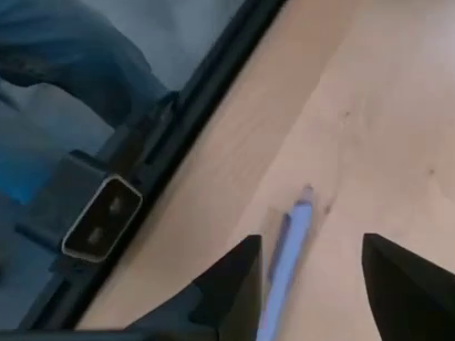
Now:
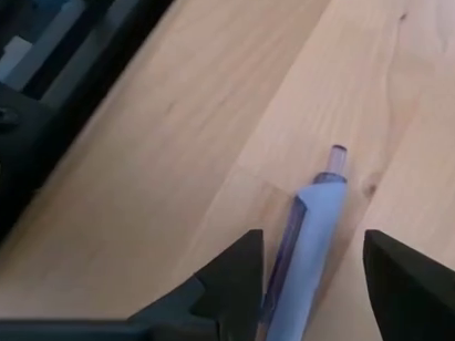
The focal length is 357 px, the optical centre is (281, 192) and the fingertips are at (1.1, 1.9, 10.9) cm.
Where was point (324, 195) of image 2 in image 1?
[301, 213]
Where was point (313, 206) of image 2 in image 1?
[293, 218]
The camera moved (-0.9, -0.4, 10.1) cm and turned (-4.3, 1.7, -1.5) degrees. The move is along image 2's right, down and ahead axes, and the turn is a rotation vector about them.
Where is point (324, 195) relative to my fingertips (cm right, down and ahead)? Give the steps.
In image 1: (301, 213)
Lens distortion: small
Corrected for the turn = (301, 213) rotated by (4.3, -1.7, 1.5) degrees = (290, 187)
Parallax in x = 290 − 324 = -34 px
Pixels from centre = 290 − 281 = 9 px
Depth = (focal length × move right − pixels from centre × move ahead) ÷ parallax = (357 × (-0.9) − 9 × 10.1) ÷ (-34) = (-321.3 − 90.9) ÷ (-34) = -412.2 ÷ (-34) = 12.1 cm
Right of the camera = (x − centre x) × depth ÷ focal length = (324 − 281) × 12.1 ÷ 357 = 1.5 cm
Down from the camera = (y − centre y) × depth ÷ focal length = (195 − 192) × 12.1 ÷ 357 = 0.1 cm
Offset = (right, down, depth) − fingertips = (1.5, 0.1, 12.1) − (1.1, 1.9, 10.9) = (0.4, -1.8, 1.2) cm
Between the fingers? no
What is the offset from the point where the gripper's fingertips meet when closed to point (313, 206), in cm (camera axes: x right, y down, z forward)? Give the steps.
In image 1: (293, 218)
Lens distortion: small
Corrected for the turn = (293, 218) rotated by (4.3, -1.7, 1.5) degrees = (282, 191)
Parallax in x = 282 − 313 = -31 px
Pixels from centre = 282 − 281 = 1 px
Depth = (focal length × move right − pixels from centre × move ahead) ÷ parallax = (357 × (-0.9) − 1 × 10.1) ÷ (-31) = (-321.3 − 10.1) ÷ (-31) = -331.4 ÷ (-31) = 10.7 cm
Right of the camera = (x − centre x) × depth ÷ focal length = (313 − 281) × 10.7 ÷ 357 = 1.0 cm
Down from the camera = (y − centre y) × depth ÷ focal length = (206 − 192) × 10.7 ÷ 357 = 0.4 cm
Offset = (right, down, depth) − fingertips = (1.0, 0.4, 10.7) − (1.1, 1.9, 10.9) = (-0.1, -1.5, -0.2) cm
Between the fingers? maybe
